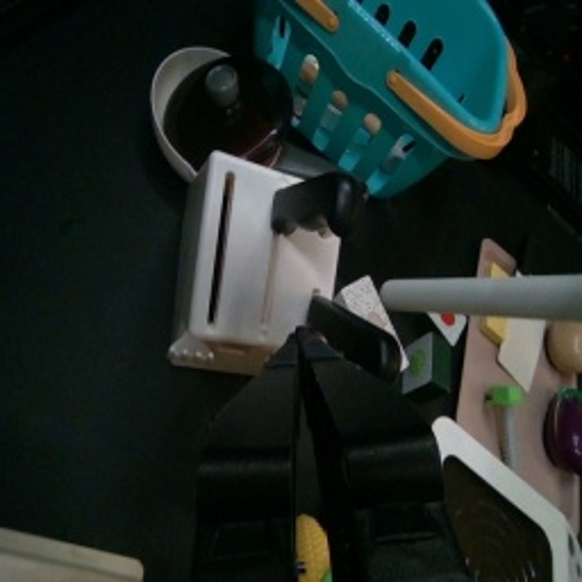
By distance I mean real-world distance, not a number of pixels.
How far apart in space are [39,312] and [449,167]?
49.1 centimetres

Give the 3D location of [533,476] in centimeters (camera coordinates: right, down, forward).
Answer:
(26.4, 14.6, 37.2)

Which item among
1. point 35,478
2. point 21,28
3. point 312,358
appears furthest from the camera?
point 21,28

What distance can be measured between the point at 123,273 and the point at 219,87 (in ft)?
0.437

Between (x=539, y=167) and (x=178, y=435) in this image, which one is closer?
(x=178, y=435)

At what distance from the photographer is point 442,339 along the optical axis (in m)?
0.338

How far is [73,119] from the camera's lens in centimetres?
28.7

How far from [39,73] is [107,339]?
0.599 feet

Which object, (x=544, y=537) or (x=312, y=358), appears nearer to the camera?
(x=312, y=358)

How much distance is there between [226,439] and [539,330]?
20.06 inches

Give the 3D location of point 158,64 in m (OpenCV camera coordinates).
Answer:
(-0.122, -0.165, 0.338)

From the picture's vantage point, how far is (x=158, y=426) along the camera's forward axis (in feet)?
0.792

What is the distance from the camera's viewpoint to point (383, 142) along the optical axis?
0.343 m

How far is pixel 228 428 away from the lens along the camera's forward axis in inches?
3.21

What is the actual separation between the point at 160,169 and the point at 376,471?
286 mm

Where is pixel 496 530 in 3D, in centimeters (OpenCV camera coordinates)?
(18.3, 15.3, 30.2)

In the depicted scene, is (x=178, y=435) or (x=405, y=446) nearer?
(x=405, y=446)

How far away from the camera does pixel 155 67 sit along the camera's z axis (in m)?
0.336

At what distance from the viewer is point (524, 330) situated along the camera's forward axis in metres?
0.442

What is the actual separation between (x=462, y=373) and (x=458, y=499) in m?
0.111

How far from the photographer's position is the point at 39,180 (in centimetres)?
26.1

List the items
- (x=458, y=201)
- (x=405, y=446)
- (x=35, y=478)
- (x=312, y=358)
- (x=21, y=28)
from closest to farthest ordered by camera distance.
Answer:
(x=405, y=446) → (x=312, y=358) → (x=35, y=478) → (x=21, y=28) → (x=458, y=201)

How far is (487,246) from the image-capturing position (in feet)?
1.523
